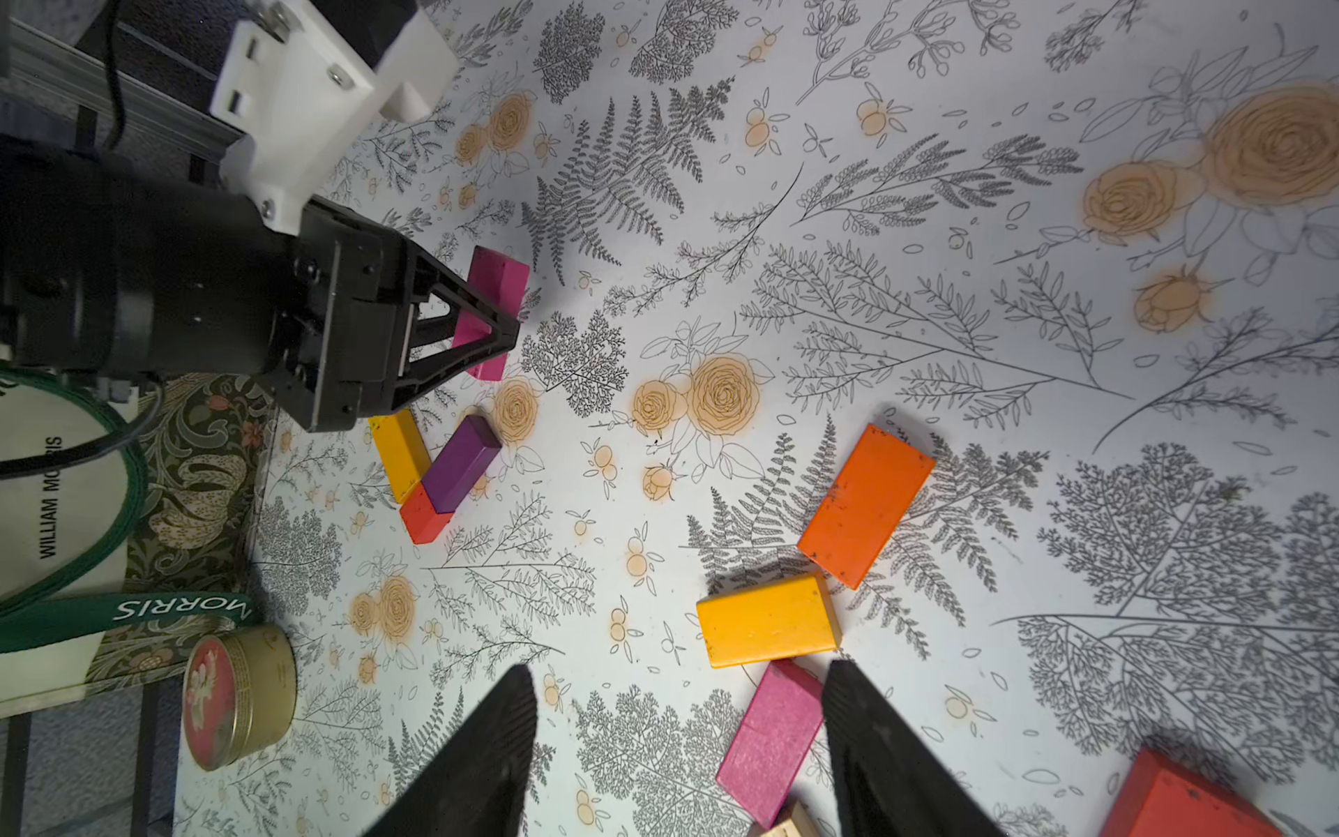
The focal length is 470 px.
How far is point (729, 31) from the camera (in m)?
0.261
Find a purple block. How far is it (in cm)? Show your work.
Location: (471, 448)
Endpoints: (431, 502), (489, 425)
Apparent size = sqrt((489 - 431)**2 + (502 - 425)**2) = 96 px
True size ~ 6.5 cm
Distance from the camera = focal length * true size / apparent size = 470 * 6.5 / 96 = 31.8 cm
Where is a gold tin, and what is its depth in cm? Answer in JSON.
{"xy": [239, 692], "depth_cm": 36.7}
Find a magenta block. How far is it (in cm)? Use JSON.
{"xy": [783, 719], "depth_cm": 20.4}
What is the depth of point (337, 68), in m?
0.155
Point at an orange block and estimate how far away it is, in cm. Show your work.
Location: (886, 472)
Endpoints: (826, 569), (903, 442)
Apparent size = sqrt((903 - 826)**2 + (569 - 442)**2) = 149 px
True size ~ 5.9 cm
Distance from the camera = focal length * true size / apparent size = 470 * 5.9 / 149 = 18.6 cm
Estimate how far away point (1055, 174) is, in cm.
18.8
